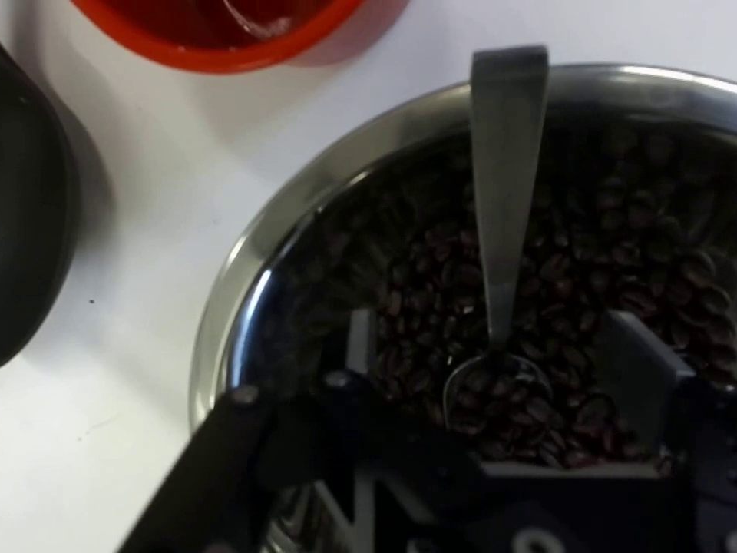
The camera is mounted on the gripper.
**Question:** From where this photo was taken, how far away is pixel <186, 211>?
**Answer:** 231 millimetres.

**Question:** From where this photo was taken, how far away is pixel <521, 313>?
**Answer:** 197 millimetres.

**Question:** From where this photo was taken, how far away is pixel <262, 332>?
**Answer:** 188 millimetres.

